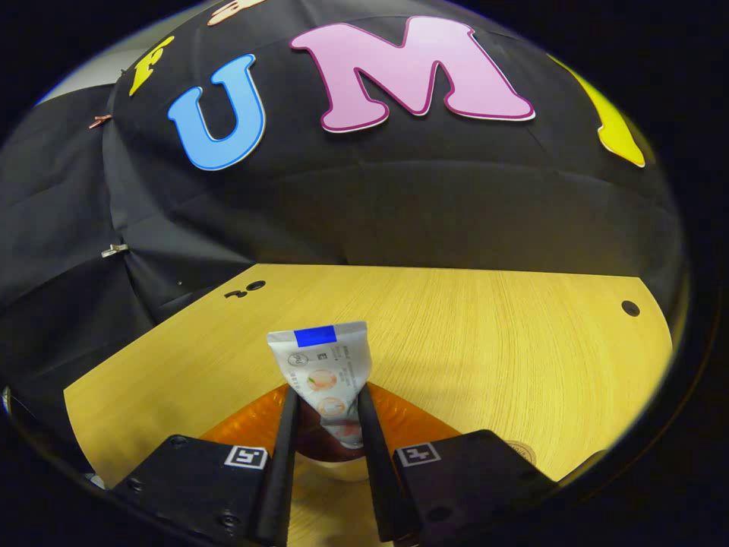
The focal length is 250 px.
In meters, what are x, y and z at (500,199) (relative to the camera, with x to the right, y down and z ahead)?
(0.249, -0.149, 0.373)

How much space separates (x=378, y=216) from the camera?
48.0 cm

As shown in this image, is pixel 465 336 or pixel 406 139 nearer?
pixel 465 336

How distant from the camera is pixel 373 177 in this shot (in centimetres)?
42.1

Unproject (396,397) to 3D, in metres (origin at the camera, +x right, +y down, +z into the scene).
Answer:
(0.020, 0.076, 0.117)

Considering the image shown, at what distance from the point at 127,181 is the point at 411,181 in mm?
881

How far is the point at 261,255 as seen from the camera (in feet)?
2.16

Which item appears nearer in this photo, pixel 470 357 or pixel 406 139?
pixel 470 357

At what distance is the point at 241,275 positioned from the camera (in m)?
0.66

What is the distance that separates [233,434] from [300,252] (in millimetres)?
573

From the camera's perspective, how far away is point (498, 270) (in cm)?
46.0

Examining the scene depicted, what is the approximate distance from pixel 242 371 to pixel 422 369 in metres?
0.23

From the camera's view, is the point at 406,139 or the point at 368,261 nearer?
the point at 406,139

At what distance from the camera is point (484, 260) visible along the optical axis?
470 mm

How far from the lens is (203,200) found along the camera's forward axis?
21.63 inches

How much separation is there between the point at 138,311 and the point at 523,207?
122.4cm

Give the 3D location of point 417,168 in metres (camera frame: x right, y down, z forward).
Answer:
(0.099, -0.206, 0.385)

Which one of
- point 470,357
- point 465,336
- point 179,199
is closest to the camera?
point 470,357

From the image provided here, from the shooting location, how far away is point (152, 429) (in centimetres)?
15.2

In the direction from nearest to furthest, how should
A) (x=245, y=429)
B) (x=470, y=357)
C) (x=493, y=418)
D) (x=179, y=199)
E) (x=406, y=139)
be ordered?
(x=245, y=429), (x=493, y=418), (x=470, y=357), (x=406, y=139), (x=179, y=199)

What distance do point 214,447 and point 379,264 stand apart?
535mm

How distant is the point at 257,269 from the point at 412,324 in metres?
0.52

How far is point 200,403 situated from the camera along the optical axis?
0.22 m
